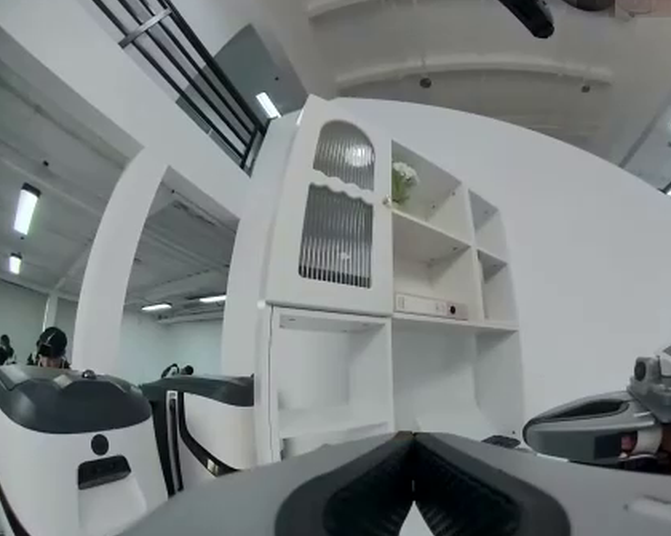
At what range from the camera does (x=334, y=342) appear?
1.359m

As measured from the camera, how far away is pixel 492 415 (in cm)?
80.1

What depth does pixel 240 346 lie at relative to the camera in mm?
1661

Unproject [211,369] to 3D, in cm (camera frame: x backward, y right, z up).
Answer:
(-450.9, -253.4, -186.4)

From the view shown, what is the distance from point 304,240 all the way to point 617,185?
197.8cm

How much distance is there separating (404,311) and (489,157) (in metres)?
1.422

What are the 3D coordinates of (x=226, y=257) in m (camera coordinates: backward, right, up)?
(-3.428, -1.509, 0.172)

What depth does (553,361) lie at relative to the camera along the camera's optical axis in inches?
26.21

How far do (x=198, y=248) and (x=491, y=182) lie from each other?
128.51 inches

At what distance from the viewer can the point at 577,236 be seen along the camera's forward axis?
87.7cm

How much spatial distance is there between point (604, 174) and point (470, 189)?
121.5cm

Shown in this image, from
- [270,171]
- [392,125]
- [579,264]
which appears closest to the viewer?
[579,264]

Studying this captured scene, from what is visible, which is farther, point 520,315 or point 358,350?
point 520,315

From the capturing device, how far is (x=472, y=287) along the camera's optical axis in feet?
2.553

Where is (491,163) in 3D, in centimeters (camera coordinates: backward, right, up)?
(-133.6, 95.1, 73.3)

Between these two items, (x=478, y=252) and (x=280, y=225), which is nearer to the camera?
(x=280, y=225)

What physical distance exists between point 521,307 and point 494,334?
0.180m

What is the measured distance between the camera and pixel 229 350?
1698 mm

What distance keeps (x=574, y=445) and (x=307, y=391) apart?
139.6 cm

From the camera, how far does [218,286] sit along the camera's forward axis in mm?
4187

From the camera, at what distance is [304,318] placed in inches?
20.43

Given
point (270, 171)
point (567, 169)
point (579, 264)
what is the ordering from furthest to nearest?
point (270, 171), point (567, 169), point (579, 264)
